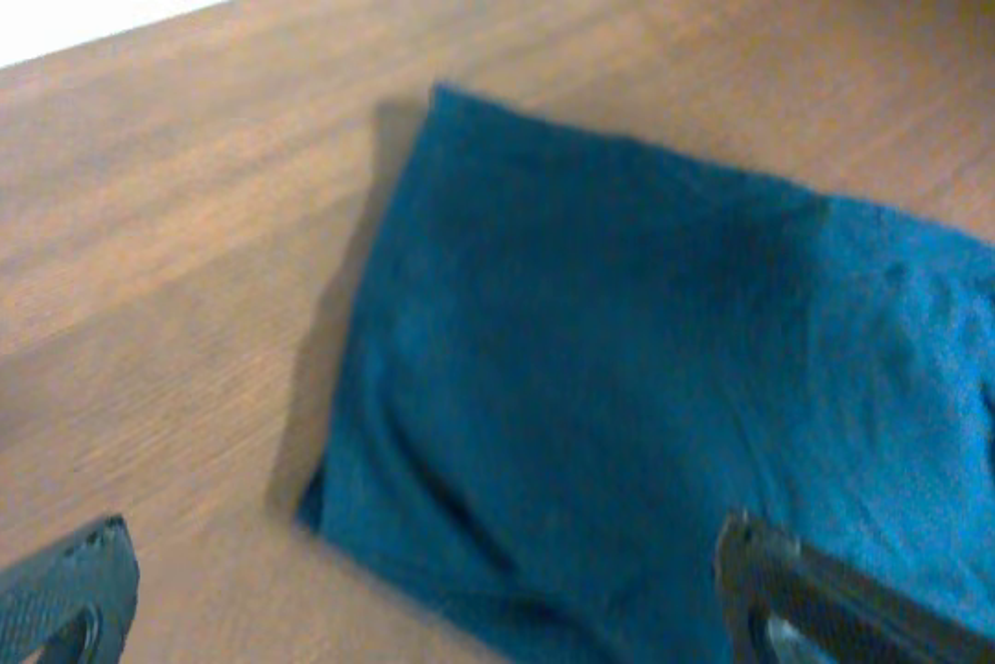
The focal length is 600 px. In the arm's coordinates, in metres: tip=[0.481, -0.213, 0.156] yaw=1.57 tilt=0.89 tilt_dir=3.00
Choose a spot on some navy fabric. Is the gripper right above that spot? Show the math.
Navy fabric: at (671, 342)
Spot straight below the gripper: (352, 577)
Gap right in the picture ≈ 0.152 m
Gap up in the picture ≈ 0.112 m
Picture right, in the arm's axes = (cos(yaw), sin(yaw)) = (cos(1.57), sin(1.57)) = (0.001, 1.000)
Picture up, in the arm's axes = (-sin(yaw), cos(yaw)) = (-1.000, 0.001)
Move = gap right * picture right + gap up * picture up = 0.152 * (0.001, 1.000) + 0.112 * (-1.000, 0.001) = (-0.112, 0.152) m
Goal = tip + move = (0.481, -0.213) + (-0.112, 0.152) = (0.369, -0.061) m
Distance to move = sqrt((-0.112)^2 + 0.152^2) = 0.189 m
Lined up (within 0.02 m)? 0.189 >= 0.02, so no
